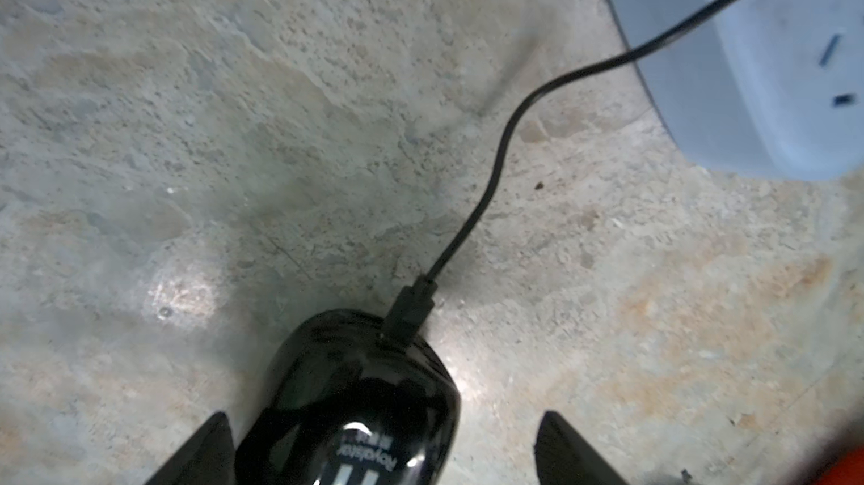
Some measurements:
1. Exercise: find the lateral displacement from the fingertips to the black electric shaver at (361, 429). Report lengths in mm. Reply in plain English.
6 millimetres to the left or so.
